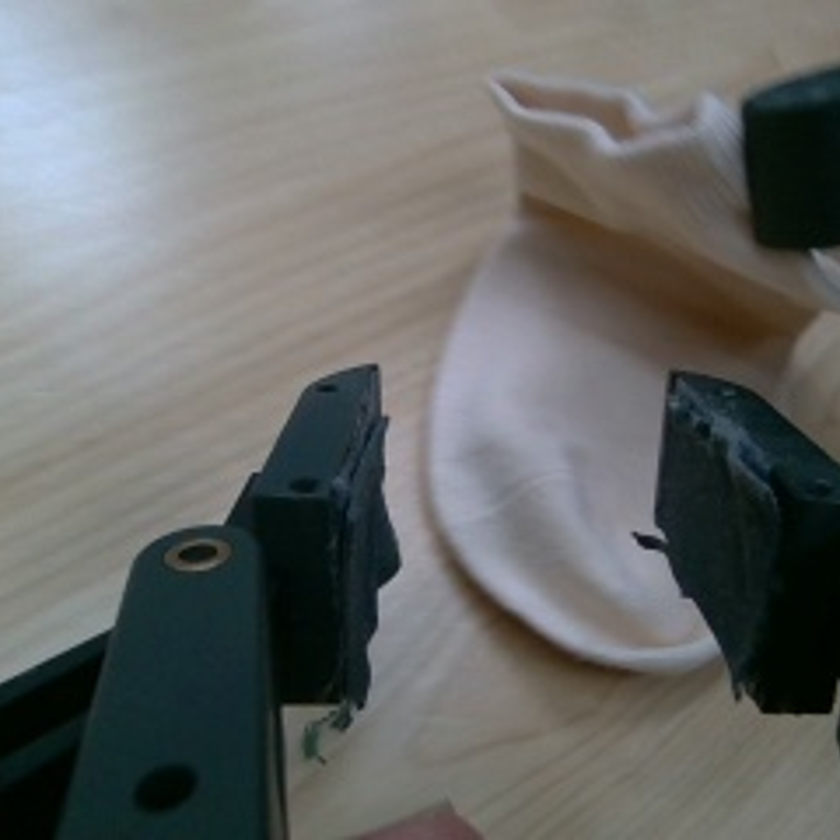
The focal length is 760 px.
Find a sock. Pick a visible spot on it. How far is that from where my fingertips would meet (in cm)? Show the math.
Where the fingertips would meet: pixel (517, 463), depth ≈ 11.2 cm
Sock: pixel (624, 288), depth ≈ 18.9 cm
Forward = object depth - fingertip depth = 18.9 - 11.2 = 7.7 cm
Right of the fingertips ≈ 3.4 cm
Down from the fingertips ≈ -3.9 cm
Straight-line distance = √(forward² + right² + down²) = √(7.7² + 3.4² + (-3.9)²) = 9.3 cm
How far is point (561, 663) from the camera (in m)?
0.131
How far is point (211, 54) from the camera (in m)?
0.229
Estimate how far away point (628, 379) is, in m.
0.173
